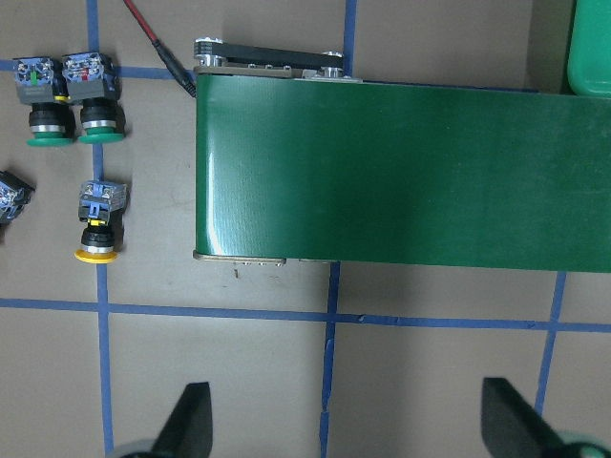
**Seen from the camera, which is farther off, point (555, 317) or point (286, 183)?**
point (555, 317)

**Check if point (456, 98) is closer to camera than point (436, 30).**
Yep

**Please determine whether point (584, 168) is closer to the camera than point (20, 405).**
Yep

